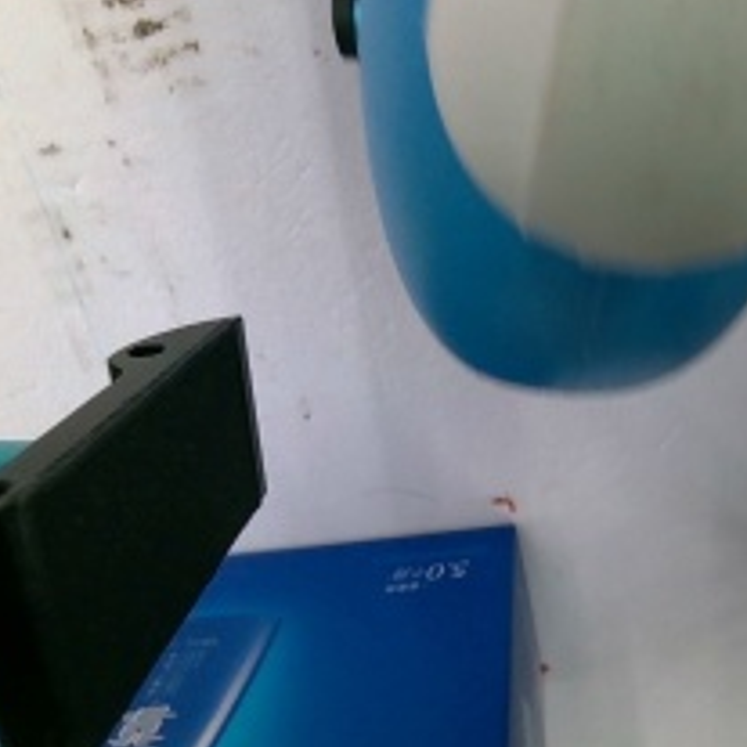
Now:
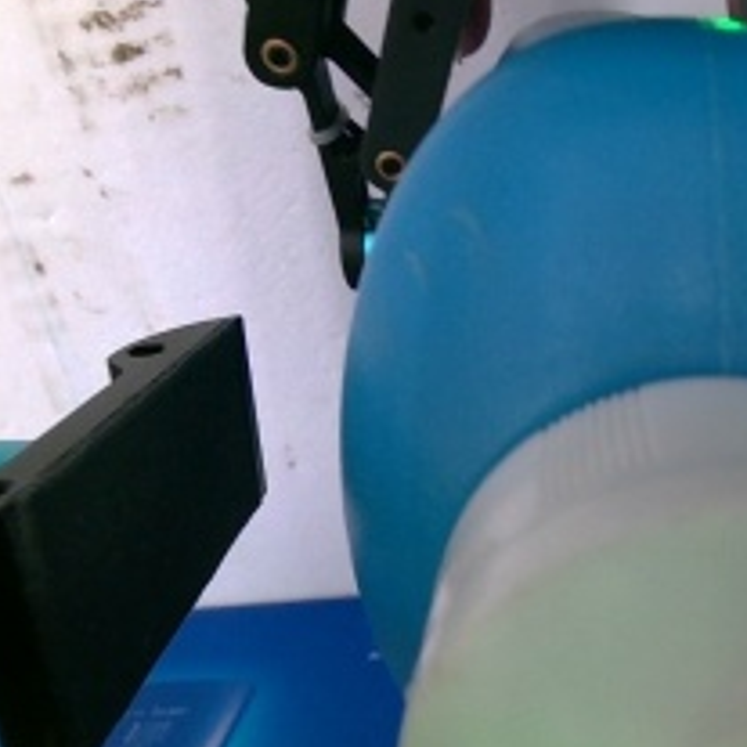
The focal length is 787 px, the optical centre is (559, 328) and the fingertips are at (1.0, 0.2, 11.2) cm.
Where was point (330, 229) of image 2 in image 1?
[341, 190]
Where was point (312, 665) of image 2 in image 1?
[335, 602]
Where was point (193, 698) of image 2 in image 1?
[224, 630]
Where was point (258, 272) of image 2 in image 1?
[273, 234]
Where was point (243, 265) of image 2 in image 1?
[259, 227]
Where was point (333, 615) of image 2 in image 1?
[355, 557]
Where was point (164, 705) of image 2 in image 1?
[197, 636]
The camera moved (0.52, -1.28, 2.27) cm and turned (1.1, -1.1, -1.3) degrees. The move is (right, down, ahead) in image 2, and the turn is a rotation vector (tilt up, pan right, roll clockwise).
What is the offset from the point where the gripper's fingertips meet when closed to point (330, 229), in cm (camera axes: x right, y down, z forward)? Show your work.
In image 1: (341, 190)
Lens distortion: small
Without the rotation = (341, 190) rotated by (-1.1, 1.1, 1.3) degrees = (361, 201)
Parallax in x = 361 - 330 = 31 px
Pixels from centre = 361 - 559 = -198 px
Depth = (focal length × move right - pixels from centre × move ahead) / parallax = (787 × 0.52 - (-198) × 2.27) / 31 = (409.24 - (-449.46)) / 31 = 858.7 / 31 = 27.7 cm
Right of the camera = (x - centre x) × depth / focal length = (330 - 559) × 27.7 / 787 = -8.1 cm
Down from the camera = (y - centre y) × depth / focal length = (229 - 328) × 27.7 / 787 = -3.5 cm
From the fingertips = (right, down, depth) - fingertips = (-8.1, -3.5, 27.7) - (1.0, 0.2, 11.2) = (-9.1, -3.7, 16.5) cm
Between the fingers? no
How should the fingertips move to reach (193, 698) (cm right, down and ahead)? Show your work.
In image 1: (224, 630)
Lens distortion: small
Without the rotation = (224, 630) rotated by (-1.1, 1.1, 1.3) degrees = (232, 637)
Parallax in y = 637 - 698 = -61 px
Pixels from centre = 637 - 328 = 309 px
Depth = (focal length × move down - pixels from centre × move ahead) / parallax = (787 × (-1.28) - 309 × 2.27) / (-61) = (-1007.36 - 701.43) / (-61) = -1708.79 / (-61) = 28.0 cm
Right of the camera ≈ -13.2 cm
Down from the camera ≈ 13.3 cm
From the fingertips = (right, down, depth) - fingertips = (-13.2, 13.3, 28.0) - (1.0, 0.2, 11.2) = (-14.2, 13.1, 16.8) cm
Between the fingers? no
